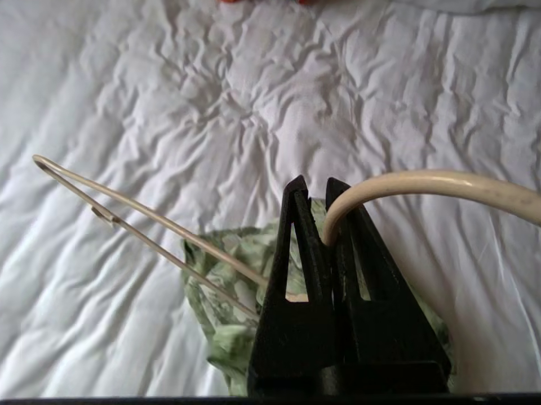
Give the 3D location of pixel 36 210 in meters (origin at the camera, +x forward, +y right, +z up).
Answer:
(0.555, -0.342, -0.012)

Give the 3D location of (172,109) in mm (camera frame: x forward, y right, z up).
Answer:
(612, -161, 153)

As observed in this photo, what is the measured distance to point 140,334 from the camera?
1.647ft

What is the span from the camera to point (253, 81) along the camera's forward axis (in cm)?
63.8

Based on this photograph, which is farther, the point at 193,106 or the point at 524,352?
the point at 193,106

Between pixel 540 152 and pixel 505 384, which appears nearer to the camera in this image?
pixel 505 384

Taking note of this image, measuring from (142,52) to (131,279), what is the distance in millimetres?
392

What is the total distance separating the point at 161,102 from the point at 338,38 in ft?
1.117

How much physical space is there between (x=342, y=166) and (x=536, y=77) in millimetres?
411

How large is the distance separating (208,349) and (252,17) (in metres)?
0.576

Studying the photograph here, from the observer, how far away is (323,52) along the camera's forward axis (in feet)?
2.156

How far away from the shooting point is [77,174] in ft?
1.880

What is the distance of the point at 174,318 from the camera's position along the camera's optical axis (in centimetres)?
51.1

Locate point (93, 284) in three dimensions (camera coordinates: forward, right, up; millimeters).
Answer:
(523, -246, -114)

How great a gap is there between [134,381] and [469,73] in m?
0.729

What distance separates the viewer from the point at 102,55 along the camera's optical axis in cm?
64.2

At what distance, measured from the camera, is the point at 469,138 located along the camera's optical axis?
23.44 inches

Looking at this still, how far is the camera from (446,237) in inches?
21.30

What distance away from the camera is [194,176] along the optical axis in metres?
0.575

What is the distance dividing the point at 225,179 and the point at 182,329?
0.744ft
